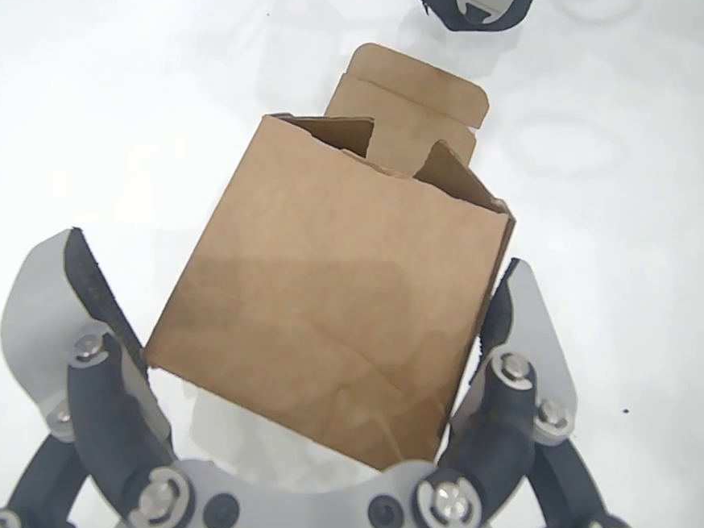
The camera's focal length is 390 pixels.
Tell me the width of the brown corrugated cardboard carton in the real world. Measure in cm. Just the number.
7.8
